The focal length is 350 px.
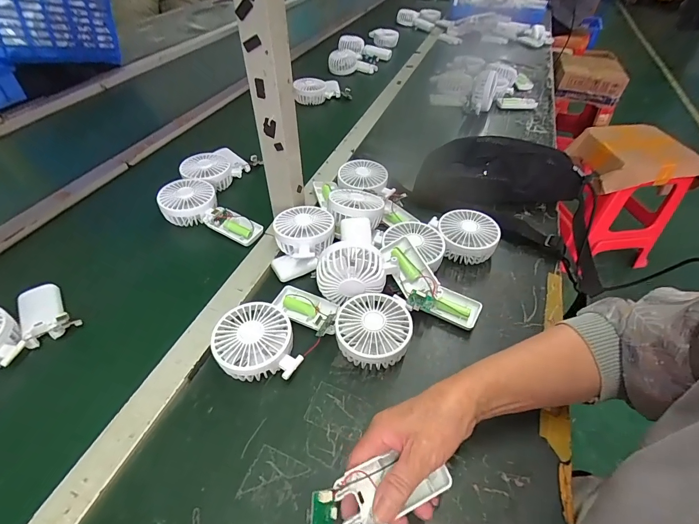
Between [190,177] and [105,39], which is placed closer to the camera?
[190,177]

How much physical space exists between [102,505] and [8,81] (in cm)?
102.1

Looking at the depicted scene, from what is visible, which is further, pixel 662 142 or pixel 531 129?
pixel 662 142

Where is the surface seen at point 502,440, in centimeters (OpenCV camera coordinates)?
(15.4, 17.9, 35.3)

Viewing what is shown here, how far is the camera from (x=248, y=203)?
2.270ft

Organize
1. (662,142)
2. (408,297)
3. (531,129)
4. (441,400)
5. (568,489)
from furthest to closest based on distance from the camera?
(662,142)
(531,129)
(408,297)
(568,489)
(441,400)

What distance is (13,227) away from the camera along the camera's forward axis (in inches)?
21.83

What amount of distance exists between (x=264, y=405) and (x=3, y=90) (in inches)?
40.37

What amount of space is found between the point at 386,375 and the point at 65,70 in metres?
1.166

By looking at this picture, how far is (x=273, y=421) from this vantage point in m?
0.369

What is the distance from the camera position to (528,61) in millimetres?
1136

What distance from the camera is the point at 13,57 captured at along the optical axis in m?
0.831

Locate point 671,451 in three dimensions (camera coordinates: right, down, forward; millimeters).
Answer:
(212, 125, 231)

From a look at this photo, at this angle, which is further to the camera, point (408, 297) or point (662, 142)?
point (662, 142)

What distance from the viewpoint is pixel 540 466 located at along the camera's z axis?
0.336 meters

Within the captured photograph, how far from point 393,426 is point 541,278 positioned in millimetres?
332

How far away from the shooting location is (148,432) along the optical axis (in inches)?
14.07

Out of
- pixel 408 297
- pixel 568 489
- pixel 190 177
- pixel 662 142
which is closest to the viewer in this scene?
pixel 568 489

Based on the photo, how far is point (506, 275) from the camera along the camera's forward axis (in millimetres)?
503

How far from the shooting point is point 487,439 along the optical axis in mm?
354

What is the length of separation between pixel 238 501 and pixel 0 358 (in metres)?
0.318

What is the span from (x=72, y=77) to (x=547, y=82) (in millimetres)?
1338

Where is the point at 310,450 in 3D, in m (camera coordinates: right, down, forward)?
(-0.039, 0.188, 0.349)
